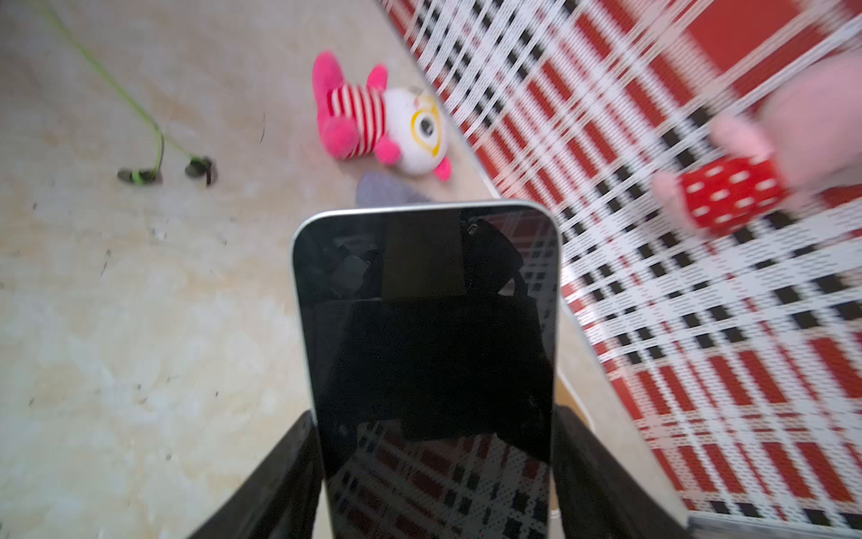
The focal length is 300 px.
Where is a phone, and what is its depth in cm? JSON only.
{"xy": [426, 287], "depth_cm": 7.9}
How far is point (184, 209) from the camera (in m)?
0.292
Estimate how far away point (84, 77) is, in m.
0.296
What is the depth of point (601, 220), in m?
0.491
